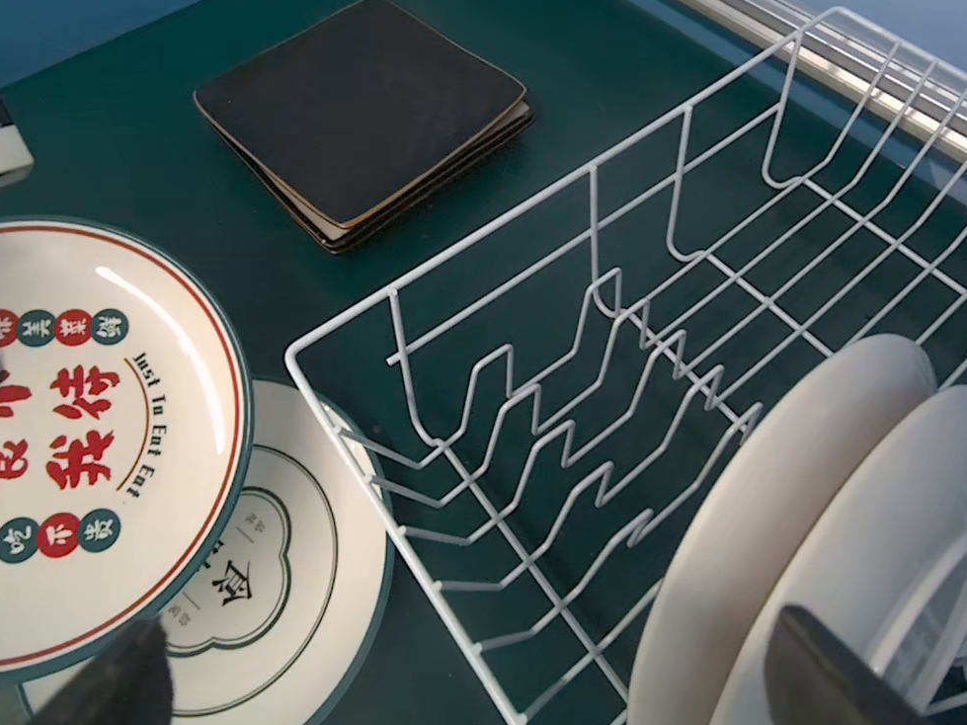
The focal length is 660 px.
If this photo were placed immediately to the right of another photo, would the smaller white plate @ column 274, row 618 be closer to the join than to this photo's outer edge?
Yes.
If arms enter from the left and right edges of the photo and the nearer arm always does the grasp, should the left arm take the smaller white plate @ column 274, row 618?
Yes.
